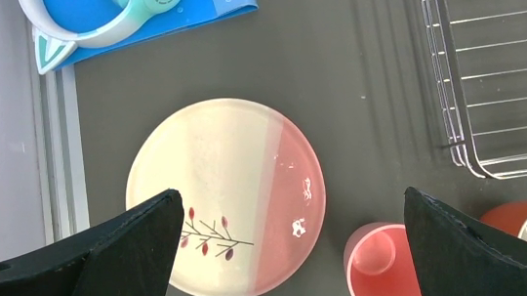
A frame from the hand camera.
Moving sideways at a steady speed, the cup would exit the picture slowest by heading which way, left or right? Answer: left
Is the strip of image to the left of the cup wider than the strip to its right? Answer: yes
